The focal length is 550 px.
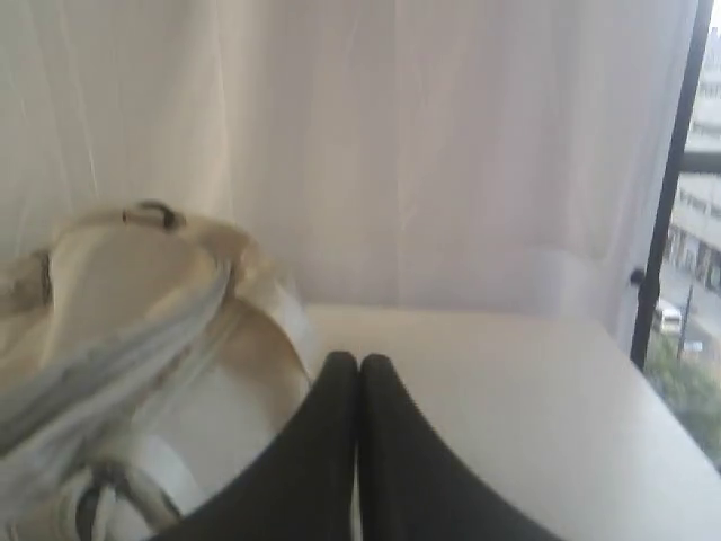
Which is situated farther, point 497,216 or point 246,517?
point 497,216

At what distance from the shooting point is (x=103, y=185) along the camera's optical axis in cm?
85.0

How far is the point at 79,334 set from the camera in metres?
0.433

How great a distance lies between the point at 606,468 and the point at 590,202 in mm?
396

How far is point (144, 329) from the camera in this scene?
31.4 cm

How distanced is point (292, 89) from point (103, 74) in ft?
0.928

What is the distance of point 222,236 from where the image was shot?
1.748 feet

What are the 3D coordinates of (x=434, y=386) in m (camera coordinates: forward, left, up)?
(0.577, -0.078, -0.144)

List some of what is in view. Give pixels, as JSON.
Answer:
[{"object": "duffel bag", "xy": [123, 327]}]

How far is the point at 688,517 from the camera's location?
1.340 ft

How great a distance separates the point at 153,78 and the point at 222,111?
10.9 centimetres

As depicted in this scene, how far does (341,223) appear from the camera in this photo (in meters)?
0.796

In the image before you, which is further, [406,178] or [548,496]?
[406,178]

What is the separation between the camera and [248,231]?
0.812 metres

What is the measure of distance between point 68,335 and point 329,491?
43.0 centimetres

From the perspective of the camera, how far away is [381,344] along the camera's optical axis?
0.663 m

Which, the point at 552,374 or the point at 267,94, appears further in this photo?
the point at 267,94

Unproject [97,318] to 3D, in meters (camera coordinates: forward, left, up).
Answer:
(0.440, 0.206, -0.056)
